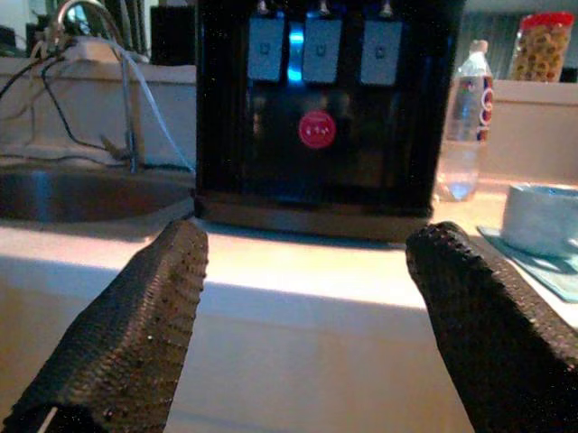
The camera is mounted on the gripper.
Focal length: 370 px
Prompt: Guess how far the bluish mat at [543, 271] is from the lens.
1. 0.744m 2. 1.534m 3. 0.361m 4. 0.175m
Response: 3

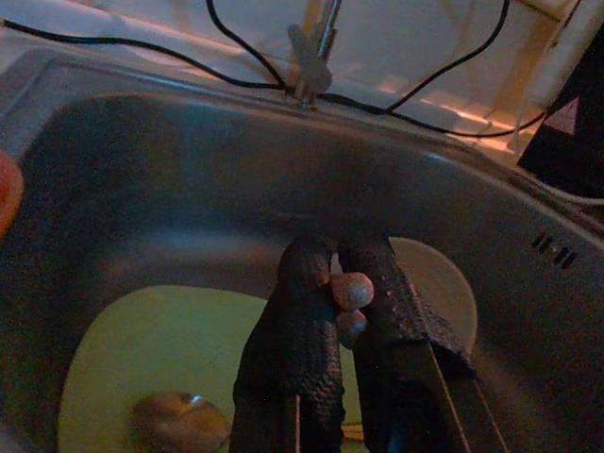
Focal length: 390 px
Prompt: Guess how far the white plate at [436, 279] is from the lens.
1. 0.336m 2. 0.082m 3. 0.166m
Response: 1

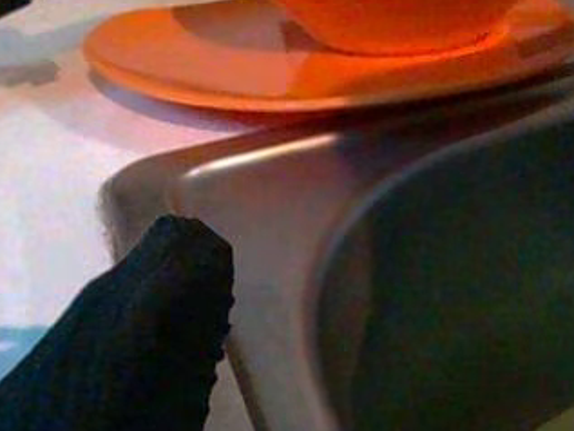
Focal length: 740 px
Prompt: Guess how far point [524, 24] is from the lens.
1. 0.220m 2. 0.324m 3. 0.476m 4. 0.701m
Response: 2

